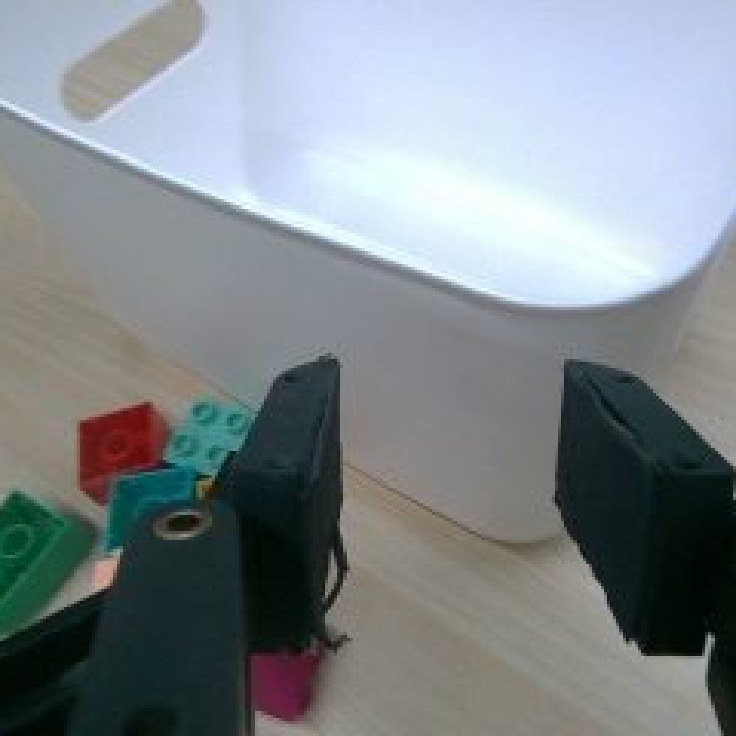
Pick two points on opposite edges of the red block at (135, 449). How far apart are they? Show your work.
True size ≈ 3.4 cm
Opposite edges: (81, 465), (167, 440)
Apparent size = √((167 − 81)² + (465 − 440)²) = 90 px
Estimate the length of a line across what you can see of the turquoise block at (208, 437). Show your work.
True size ≈ 2.8 cm
Opposite edges: (190, 465), (229, 407)
Apparent size = √((229 − 190)² + (465 − 407)²) = 70 px
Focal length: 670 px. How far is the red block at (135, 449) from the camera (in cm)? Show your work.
Distance from the camera = focal length × true size ÷ apparent size = 670 × 3.4 ÷ 90 = 25.3 cm
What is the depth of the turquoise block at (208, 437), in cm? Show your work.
Distance from the camera = focal length × true size ÷ apparent size = 670 × 2.8 ÷ 70 = 26.8 cm
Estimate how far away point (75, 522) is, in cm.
27.3
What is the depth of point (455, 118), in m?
0.329
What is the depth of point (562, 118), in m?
0.295
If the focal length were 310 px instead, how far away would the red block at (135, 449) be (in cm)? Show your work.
Distance from the camera = focal length × true size ÷ apparent size = 310 × 3.4 ÷ 90 = 11.7 cm
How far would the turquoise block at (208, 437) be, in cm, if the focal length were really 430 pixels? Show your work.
Distance from the camera = focal length × true size ÷ apparent size = 430 × 2.8 ÷ 70 = 17.2 cm
